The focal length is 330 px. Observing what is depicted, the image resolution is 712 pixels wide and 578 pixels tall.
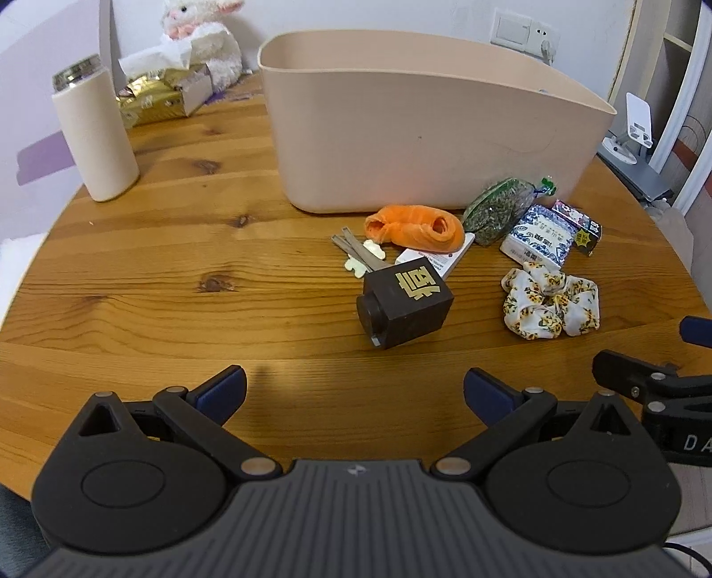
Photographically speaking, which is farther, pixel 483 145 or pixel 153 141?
pixel 153 141

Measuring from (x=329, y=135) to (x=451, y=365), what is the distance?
155 mm

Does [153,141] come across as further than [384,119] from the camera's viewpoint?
Yes

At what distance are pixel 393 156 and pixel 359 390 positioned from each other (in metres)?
0.15

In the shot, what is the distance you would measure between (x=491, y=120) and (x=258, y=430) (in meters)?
0.23

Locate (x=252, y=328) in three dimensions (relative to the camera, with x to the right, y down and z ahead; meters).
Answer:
(-0.063, 0.023, 0.193)

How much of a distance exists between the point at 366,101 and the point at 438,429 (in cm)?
18.5

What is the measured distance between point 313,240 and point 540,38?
733 mm

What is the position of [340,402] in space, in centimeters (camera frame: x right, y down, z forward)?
(-0.9, 5.9, 16.8)

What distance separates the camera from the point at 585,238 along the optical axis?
0.24 metres

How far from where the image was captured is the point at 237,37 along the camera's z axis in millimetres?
486

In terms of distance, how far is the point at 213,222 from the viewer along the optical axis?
0.25m

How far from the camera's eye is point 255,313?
0.654 ft

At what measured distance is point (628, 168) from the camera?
48.1cm

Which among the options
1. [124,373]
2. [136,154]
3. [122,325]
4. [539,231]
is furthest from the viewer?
[136,154]

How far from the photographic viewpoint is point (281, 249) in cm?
23.3

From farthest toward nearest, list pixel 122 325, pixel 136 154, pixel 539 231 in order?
pixel 136 154
pixel 539 231
pixel 122 325

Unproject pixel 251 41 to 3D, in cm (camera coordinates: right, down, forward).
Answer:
(-21.0, -49.4, 49.8)

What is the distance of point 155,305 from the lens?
7.83 inches

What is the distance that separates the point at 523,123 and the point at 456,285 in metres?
0.12

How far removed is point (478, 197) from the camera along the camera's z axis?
21.9 centimetres

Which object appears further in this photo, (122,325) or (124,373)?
(122,325)

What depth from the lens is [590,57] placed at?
0.51m
